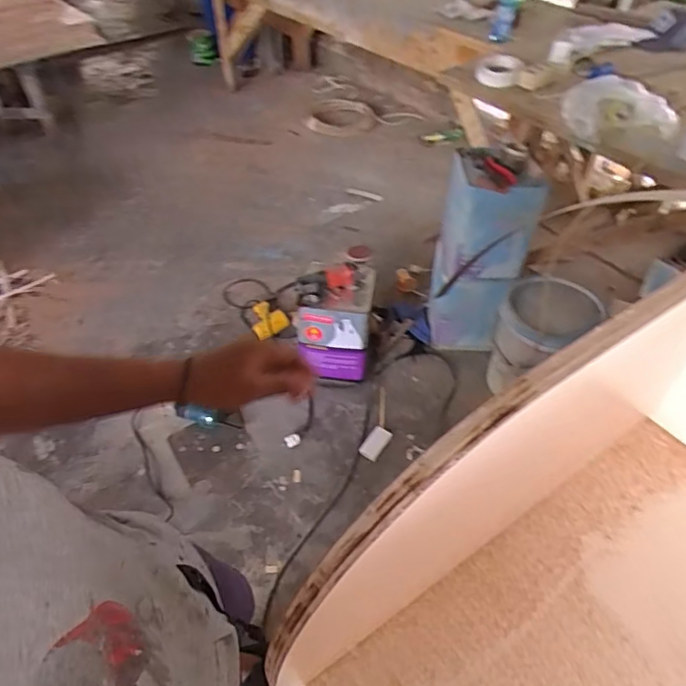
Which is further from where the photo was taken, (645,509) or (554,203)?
(554,203)

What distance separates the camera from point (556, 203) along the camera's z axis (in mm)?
2686

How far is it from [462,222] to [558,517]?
1.199 metres

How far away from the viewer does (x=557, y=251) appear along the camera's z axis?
1.657 meters

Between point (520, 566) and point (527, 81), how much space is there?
1.481m

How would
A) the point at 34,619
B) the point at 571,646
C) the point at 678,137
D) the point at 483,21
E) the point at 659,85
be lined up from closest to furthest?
the point at 34,619 → the point at 571,646 → the point at 678,137 → the point at 659,85 → the point at 483,21

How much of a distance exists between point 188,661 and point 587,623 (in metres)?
0.358

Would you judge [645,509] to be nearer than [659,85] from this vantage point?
Yes

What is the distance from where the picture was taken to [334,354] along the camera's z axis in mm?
1752

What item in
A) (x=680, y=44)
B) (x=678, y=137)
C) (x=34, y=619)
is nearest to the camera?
(x=34, y=619)

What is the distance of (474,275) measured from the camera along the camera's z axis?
1.706 metres

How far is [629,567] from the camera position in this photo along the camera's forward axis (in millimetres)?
519

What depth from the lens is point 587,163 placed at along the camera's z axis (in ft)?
8.217

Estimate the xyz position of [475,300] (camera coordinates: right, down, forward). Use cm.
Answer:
(45.5, -14.6, 177.8)

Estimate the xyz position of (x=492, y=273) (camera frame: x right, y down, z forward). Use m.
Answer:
(0.483, -0.227, 1.680)

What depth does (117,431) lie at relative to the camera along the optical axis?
172.8 centimetres

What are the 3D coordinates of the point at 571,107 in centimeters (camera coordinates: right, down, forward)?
(59.9, -61.7, 135.9)

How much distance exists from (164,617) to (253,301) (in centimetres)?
185.6

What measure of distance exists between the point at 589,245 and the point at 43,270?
7.206 ft

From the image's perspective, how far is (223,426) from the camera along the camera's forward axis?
1694 millimetres

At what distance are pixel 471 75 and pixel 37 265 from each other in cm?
197.1

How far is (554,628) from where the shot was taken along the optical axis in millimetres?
480

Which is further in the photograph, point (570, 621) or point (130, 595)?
point (570, 621)
